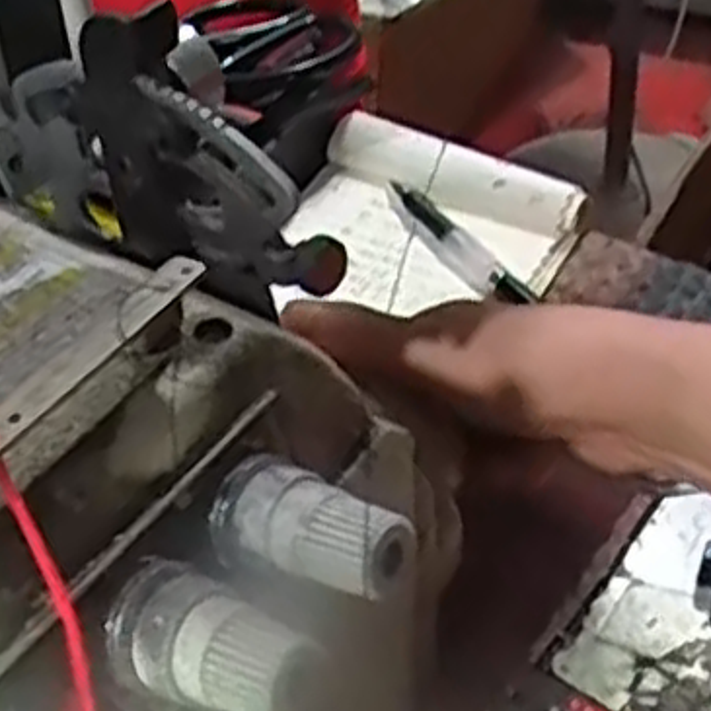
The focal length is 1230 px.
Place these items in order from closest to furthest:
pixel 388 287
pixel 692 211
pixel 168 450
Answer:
pixel 168 450 → pixel 388 287 → pixel 692 211

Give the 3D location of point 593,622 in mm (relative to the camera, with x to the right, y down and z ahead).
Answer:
(88, 98, 460)

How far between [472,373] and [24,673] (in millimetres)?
189

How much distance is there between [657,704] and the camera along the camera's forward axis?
434 mm

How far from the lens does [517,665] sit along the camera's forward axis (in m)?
0.434

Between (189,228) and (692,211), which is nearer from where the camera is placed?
(189,228)

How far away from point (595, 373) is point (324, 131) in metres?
0.308

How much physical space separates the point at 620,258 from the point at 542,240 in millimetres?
38

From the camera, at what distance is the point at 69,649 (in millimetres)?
232

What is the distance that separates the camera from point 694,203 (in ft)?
3.365

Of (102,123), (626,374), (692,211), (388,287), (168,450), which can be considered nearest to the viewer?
(168,450)

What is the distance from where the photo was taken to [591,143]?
1806mm

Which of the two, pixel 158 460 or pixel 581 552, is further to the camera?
pixel 581 552

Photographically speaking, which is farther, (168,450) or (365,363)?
(365,363)

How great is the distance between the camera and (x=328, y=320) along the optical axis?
0.410 metres

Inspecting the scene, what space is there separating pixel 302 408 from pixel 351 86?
0.398 meters

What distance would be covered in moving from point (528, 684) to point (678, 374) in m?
0.138

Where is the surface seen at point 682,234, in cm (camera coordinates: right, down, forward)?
(28.0, -10.4, 104.8)

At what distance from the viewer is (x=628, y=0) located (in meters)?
1.673

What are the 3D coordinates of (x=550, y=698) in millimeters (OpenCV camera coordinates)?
(67, 118, 432)

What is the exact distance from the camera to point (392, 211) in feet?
2.034

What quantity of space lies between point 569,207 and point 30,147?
12.24 inches

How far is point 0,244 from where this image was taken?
11.72 inches
